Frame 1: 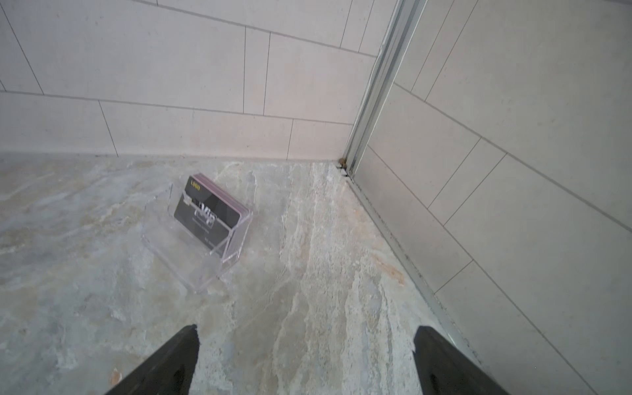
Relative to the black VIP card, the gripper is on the right.
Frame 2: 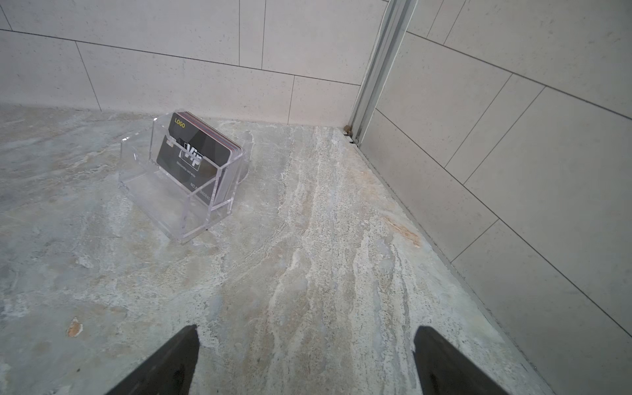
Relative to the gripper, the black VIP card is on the left.
